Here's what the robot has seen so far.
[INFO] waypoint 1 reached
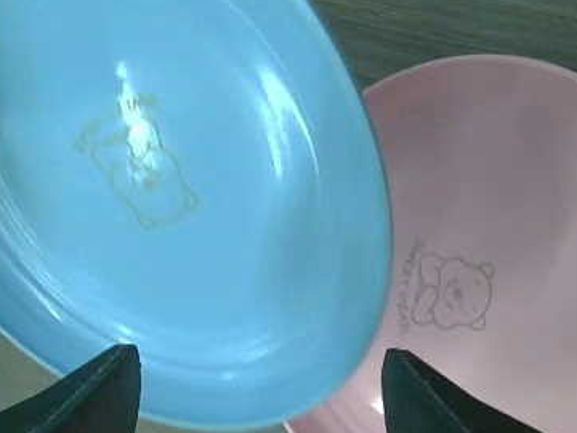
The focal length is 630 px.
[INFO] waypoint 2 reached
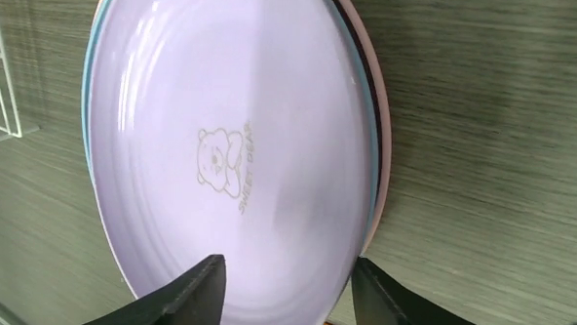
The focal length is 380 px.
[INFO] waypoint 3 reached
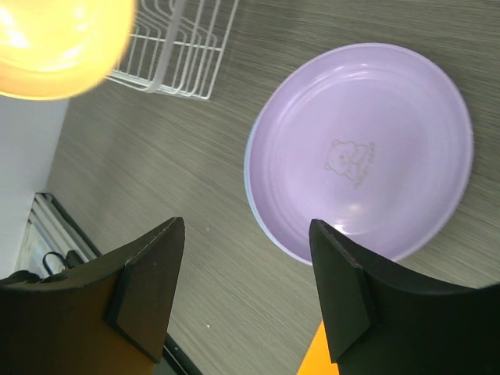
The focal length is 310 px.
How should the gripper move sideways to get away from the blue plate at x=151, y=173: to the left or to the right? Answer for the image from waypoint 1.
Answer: Right.
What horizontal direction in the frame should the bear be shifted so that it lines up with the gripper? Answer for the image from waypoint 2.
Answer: Right.
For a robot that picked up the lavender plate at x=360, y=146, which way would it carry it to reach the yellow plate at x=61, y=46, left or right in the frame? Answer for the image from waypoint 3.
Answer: Left.
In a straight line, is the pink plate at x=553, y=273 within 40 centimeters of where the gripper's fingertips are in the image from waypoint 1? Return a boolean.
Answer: True
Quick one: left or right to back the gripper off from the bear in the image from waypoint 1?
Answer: Left.
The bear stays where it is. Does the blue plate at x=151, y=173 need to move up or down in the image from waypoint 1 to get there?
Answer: Down.
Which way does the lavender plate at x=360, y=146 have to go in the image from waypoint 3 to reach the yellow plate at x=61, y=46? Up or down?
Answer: Up.
